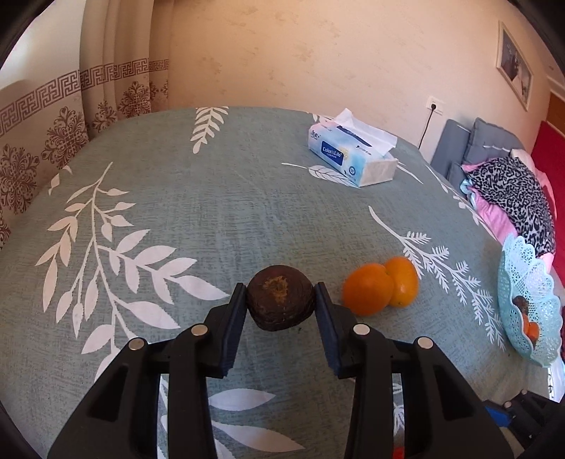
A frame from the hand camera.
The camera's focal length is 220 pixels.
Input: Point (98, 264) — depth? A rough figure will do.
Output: 6 in
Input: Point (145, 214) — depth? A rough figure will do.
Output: 8 in
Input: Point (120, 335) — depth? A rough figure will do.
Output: 4 in
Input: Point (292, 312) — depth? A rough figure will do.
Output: 4 in
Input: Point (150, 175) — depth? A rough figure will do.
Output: 9 in
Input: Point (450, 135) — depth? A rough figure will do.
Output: 41 in
